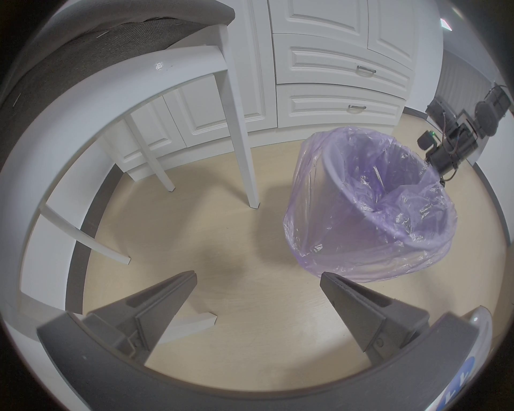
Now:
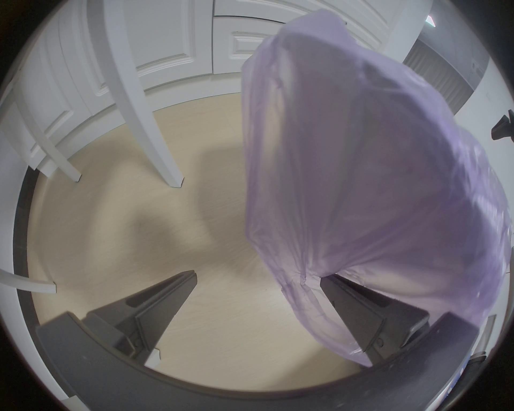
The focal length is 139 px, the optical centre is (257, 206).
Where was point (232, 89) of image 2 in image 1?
[291, 138]
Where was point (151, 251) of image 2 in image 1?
[233, 246]
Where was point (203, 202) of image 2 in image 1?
[272, 219]
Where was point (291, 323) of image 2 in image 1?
[322, 312]
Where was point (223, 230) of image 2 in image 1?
[284, 239]
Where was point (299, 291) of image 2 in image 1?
hidden
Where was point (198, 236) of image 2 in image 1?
[267, 240]
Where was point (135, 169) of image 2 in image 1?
[223, 192]
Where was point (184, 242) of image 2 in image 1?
[257, 243]
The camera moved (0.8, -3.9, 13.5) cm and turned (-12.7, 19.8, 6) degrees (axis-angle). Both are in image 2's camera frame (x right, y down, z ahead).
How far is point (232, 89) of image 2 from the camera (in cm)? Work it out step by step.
Same point in image 1: (291, 138)
Lens distortion: too large to triangulate
Depth ≈ 39.8 cm
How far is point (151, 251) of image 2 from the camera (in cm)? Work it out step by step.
Same point in image 1: (233, 246)
Lens distortion: too large to triangulate
Depth ≈ 20.5 cm
